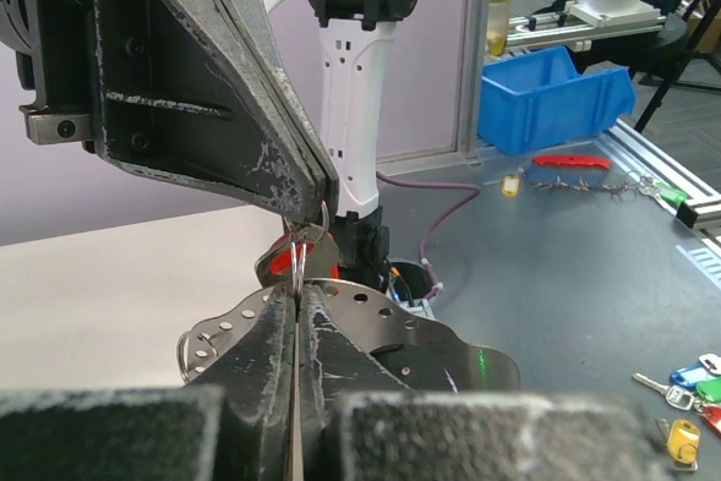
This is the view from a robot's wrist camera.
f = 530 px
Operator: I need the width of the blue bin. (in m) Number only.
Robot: 0.237
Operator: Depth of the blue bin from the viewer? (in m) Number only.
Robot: 0.835
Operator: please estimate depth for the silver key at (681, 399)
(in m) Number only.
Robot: 0.509
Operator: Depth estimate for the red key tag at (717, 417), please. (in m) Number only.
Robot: 0.489
